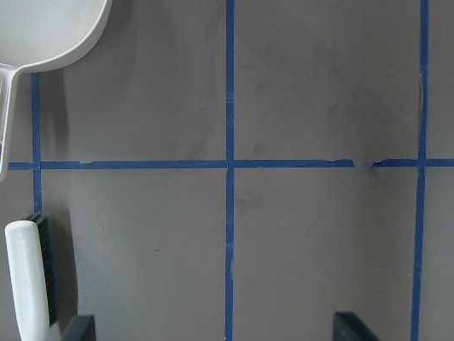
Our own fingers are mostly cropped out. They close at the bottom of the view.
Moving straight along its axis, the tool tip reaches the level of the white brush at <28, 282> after 0.292 metres.
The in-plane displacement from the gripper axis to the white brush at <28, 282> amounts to 0.192 metres to the left and 0.089 metres down.
